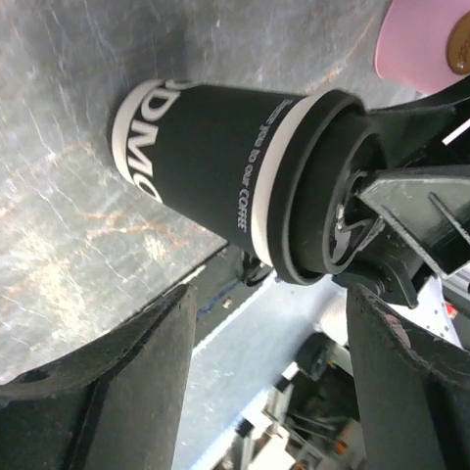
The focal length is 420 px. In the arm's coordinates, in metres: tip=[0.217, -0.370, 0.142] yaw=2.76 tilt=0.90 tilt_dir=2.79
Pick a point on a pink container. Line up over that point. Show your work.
Pink container: at (449, 36)
Where the gripper would land: (56, 147)
Gap right in the picture ~ 0.332 m
Gap up in the picture ~ -0.043 m, after correcting for the viewing angle (in raw pixels, the point is above the landing spot)
Picture right, in the arm's axes = (cos(yaw), sin(yaw)) = (cos(2.76), sin(2.76)) = (-0.928, 0.372)
Picture up, in the arm's axes = (-sin(yaw), cos(yaw)) = (-0.372, -0.928)
Move = gap right * picture right + gap up * picture up = 0.332 * (-0.928, 0.372) + (-0.043) * (-0.372, -0.928) = (-0.292, 0.163) m
New position = tip + move = (0.217, -0.370) + (-0.292, 0.163) = (-0.075, -0.207) m
Length of the move = sqrt((-0.292)**2 + 0.163**2) = 0.334 m
Lined up before the move (within 0.02 m)? 0.334 >= 0.02, so no
